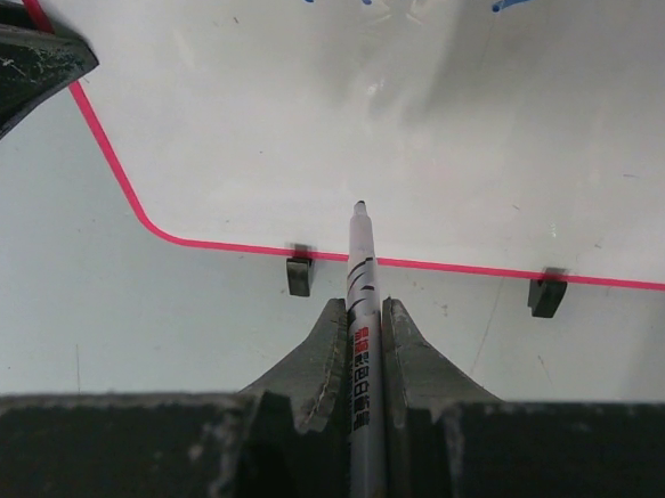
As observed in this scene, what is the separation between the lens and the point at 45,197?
1.160 feet

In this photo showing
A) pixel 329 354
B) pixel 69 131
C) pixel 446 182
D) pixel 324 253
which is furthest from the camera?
pixel 69 131

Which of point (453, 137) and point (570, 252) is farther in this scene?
point (570, 252)

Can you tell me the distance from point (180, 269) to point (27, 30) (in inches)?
6.93

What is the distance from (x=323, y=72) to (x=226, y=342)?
20.3 cm

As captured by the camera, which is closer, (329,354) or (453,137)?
(329,354)

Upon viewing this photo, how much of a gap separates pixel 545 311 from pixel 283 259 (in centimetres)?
17.1

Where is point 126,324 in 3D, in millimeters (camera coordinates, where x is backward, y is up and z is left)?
(-350, -52, 142)

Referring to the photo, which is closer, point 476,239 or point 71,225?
point 476,239

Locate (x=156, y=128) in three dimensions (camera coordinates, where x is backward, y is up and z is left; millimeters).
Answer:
(-245, 59, 85)

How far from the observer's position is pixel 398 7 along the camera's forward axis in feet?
0.589

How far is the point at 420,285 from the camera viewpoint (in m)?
0.321

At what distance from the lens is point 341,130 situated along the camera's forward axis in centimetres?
22.8

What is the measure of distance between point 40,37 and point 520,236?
0.239 metres

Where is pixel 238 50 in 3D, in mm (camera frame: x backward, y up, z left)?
(-205, 81, 38)

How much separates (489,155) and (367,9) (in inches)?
3.42

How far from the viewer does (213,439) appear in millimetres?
33

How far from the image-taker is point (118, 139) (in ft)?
0.837

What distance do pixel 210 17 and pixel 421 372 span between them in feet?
0.554

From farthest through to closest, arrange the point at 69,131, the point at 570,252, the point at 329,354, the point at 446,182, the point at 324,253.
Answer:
1. the point at 69,131
2. the point at 324,253
3. the point at 570,252
4. the point at 446,182
5. the point at 329,354

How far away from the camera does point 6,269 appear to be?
0.360 m

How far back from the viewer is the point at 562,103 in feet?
0.650

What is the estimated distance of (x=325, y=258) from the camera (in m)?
0.306
